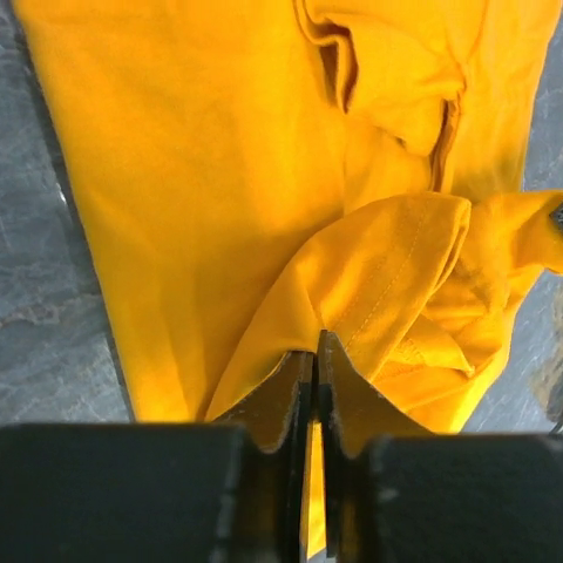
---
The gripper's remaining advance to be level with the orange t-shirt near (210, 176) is three centimetres.
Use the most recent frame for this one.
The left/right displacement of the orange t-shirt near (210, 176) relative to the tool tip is three centimetres to the left.
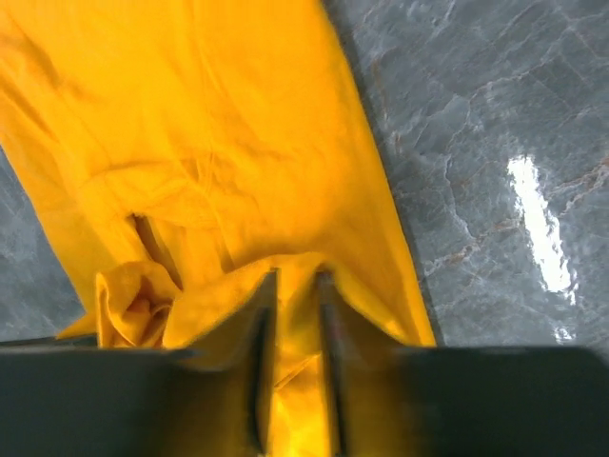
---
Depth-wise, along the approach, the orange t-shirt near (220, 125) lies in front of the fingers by eight centimetres.
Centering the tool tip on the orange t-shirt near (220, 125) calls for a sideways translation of four centimetres to the left.
